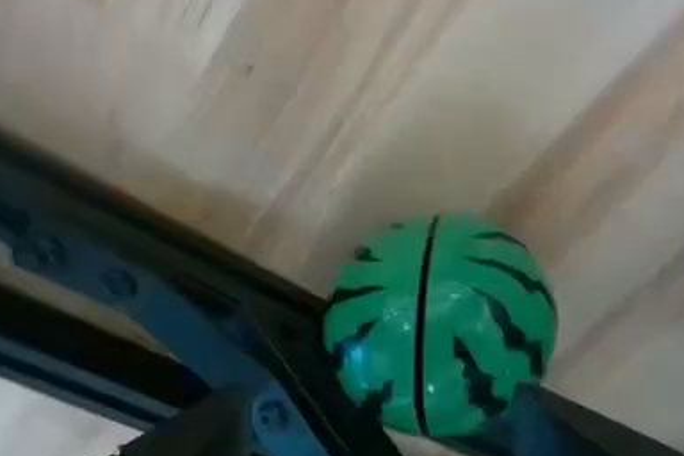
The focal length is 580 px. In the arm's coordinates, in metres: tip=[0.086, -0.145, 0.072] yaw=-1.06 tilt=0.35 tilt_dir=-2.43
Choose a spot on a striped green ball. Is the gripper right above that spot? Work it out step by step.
Striped green ball: pixel (442, 328)
Spot straight below the gripper: (358, 270)
Gap right in the image ≈ 0.017 m
Gap up in the image ≈ -0.005 m
Image right, in the arm's axes = (cos(yaw), sin(yaw)) = (cos(-1.06), sin(-1.06)) = (0.489, -0.872)
Image up, in the arm's axes = (-sin(yaw), cos(yaw)) = (0.872, 0.489)
Move = gap right · image right + gap up · image up = 0.017 · (0.489, -0.872) + (-0.005) · (0.872, 0.489) = (0.004, -0.017) m
Target = tip + move = (0.086, -0.145) + (0.004, -0.017) = (0.090, -0.162) m
Distance to move = √(0.004² + (-0.017)²) = 0.017 m
Lined up (within 0.02 m)? 0.017 < 0.02, so yes
